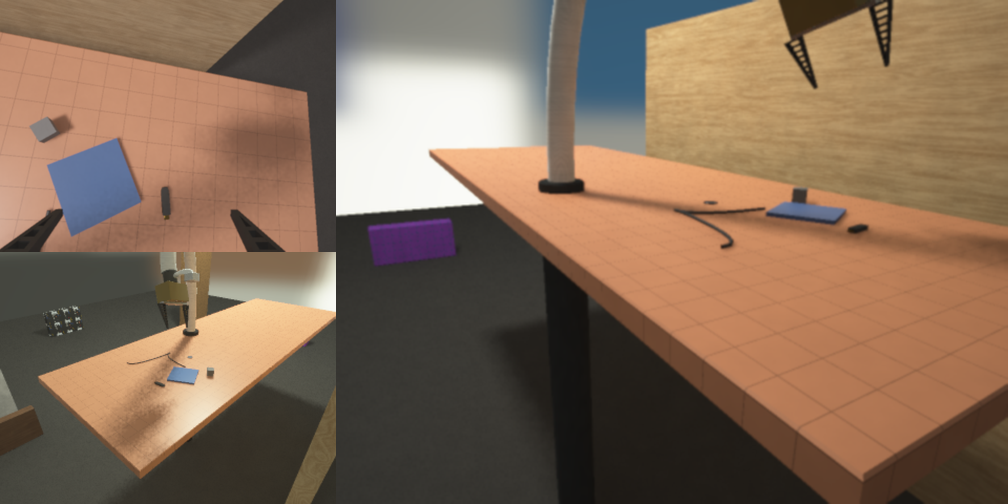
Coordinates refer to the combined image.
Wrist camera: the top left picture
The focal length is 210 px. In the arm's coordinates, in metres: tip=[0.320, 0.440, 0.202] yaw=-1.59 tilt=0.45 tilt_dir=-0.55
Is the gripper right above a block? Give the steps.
Block: at (44, 130)
Going straight down, the gripper lands at: (124, 182)
Gap right in the image ≈ -0.116 m
Gap up in the image ≈ 0.075 m
Image right, in the arm's axes = (cos(yaw), sin(yaw)) = (cos(-1.59), sin(-1.59)) = (-0.019, -1.000)
Image up, in the arm's axes = (-sin(yaw), cos(yaw)) = (1.000, -0.019)
Move = gap right × image right + gap up × image up = -0.116 × (-0.019, -1.000) + 0.075 × (1.000, -0.019) = (0.077, 0.115) m
Target = tip + move = (0.320, 0.440) + (0.077, 0.115) = (0.397, 0.555) m
Distance to move = √(0.077² + 0.115²) = 0.138 m
Lined up (within 0.02 m)? 0.138 ≥ 0.02, so no
